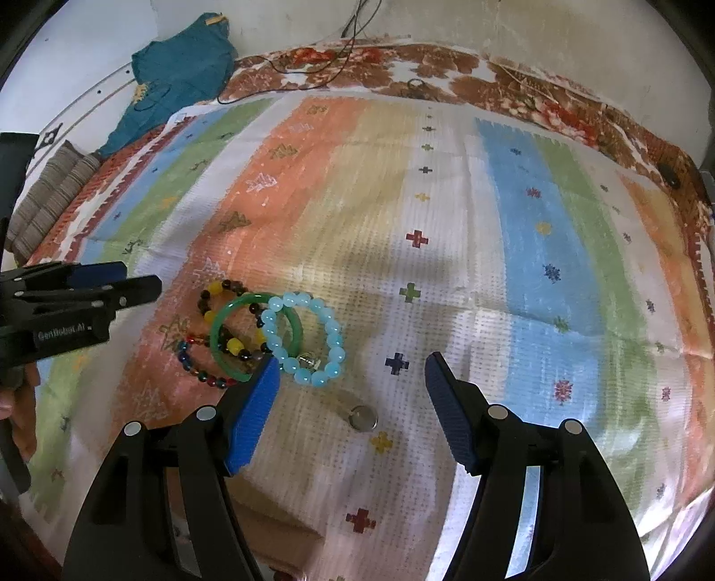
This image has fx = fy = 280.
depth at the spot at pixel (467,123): 374mm
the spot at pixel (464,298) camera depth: 209mm
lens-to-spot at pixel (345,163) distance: 309mm
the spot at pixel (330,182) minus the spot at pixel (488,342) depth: 102mm
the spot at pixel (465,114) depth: 395mm
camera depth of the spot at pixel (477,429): 72mm
